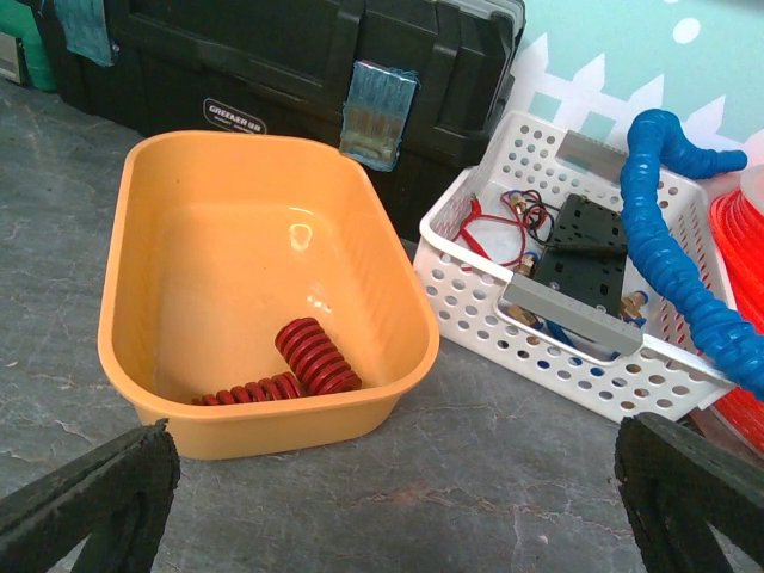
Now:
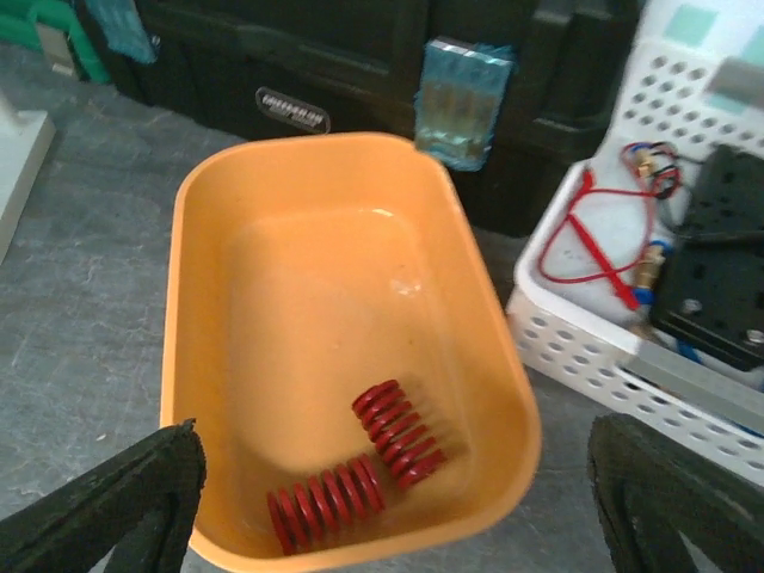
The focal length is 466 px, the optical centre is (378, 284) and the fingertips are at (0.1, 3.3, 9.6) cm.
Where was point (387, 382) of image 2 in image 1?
[308, 318]
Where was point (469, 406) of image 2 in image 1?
[379, 352]
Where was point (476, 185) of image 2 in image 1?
[388, 188]
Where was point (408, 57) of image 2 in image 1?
[339, 73]
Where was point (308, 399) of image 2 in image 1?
[233, 343]
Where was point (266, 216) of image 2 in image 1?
[202, 202]
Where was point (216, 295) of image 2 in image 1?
[150, 253]
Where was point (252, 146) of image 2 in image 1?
[198, 132]
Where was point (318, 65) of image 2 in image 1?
[263, 76]
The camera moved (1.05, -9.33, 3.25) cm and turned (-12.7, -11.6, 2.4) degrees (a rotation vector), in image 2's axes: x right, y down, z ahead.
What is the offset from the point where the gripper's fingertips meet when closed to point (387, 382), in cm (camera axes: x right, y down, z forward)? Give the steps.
Same point in image 1: (308, 318)
Lens distortion: small
Without the rotation = (308, 318) rotated by (12.7, 11.6, -2.4) degrees = (402, 215)
Shift in y = 215 - 382 = -167 px
Pixels from centre = 215 - 284 = -69 px
Depth = (focal length · move down - pixels from centre · move ahead) / shift = (466 · (-9.33) - (-69) · 3.25) / (-167) = (-4347.78 - (-224.25)) / (-167) = -4123.53 / (-167) = 24.7 cm
Right of the camera = (x - centre x) · depth / focal length = (387 - 378) · 24.7 / 466 = 0.5 cm
Down from the camera = (y - centre y) · depth / focal length = (382 - 284) · 24.7 / 466 = 5.2 cm
From the fingertips = (right, down, depth) - fingertips = (0.5, 5.2, 24.7) - (0.1, 3.3, 9.6) = (0.4, 1.9, 15.1) cm
If I closed now, would that point be between the fingertips? no
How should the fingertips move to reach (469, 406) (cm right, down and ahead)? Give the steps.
Same point in image 1: (379, 352)
Lens distortion: small
Without the rotation = (379, 352) rotated by (12.7, 11.6, -2.4) degrees = (475, 246)
Shift in y = 246 - 406 = -160 px
Pixels from centre = 246 - 284 = -38 px
Depth = (focal length · move down - pixels from centre · move ahead) / shift = (466 · (-9.33) - (-38) · 3.25) / (-160) = (-4347.78 - (-123.5)) / (-160) = -4224.28 / (-160) = 26.4 cm
Right of the camera = (x - centre x) · depth / focal length = (469 - 378) · 26.4 / 466 = 5.2 cm
Down from the camera = (y - centre y) · depth / focal length = (406 - 284) · 26.4 / 466 = 6.9 cm
From the fingertips = (right, down, depth) - fingertips = (5.2, 6.9, 26.4) - (0.1, 3.3, 9.6) = (5.1, 3.6, 16.8) cm
If I closed now, would that point be between the fingertips? no
